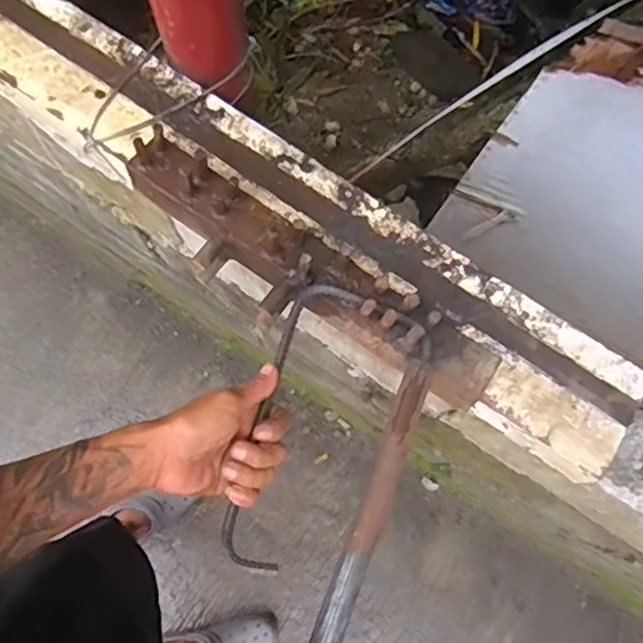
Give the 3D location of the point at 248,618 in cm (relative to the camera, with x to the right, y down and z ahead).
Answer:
(-15.4, 63.0, 127.1)

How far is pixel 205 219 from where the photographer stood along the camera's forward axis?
0.586 meters

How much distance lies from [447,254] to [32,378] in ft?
3.738

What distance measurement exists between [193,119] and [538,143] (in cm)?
64.6

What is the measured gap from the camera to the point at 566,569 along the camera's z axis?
132.5cm

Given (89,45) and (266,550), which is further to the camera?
(266,550)

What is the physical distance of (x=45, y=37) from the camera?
2.086 ft

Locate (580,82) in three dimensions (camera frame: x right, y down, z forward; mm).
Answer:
(364, -336, 842)

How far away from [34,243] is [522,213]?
1.141m

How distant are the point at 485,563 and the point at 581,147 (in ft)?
2.954

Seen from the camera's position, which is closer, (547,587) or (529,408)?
(529,408)

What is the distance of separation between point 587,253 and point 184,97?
2.945 feet

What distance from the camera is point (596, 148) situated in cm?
96.7

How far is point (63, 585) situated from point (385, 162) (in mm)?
1079

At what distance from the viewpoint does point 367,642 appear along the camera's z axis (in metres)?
1.288

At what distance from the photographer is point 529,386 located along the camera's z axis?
566mm

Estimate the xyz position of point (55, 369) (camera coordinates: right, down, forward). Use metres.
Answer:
(-0.621, 0.111, 1.401)

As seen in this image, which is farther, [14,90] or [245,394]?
[14,90]

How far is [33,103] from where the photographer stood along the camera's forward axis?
0.612 meters

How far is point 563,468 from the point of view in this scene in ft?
1.836

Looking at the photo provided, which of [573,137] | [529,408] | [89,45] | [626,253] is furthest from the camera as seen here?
[626,253]

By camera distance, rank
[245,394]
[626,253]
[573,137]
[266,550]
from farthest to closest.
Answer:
[266,550]
[626,253]
[573,137]
[245,394]

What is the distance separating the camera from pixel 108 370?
1429 mm
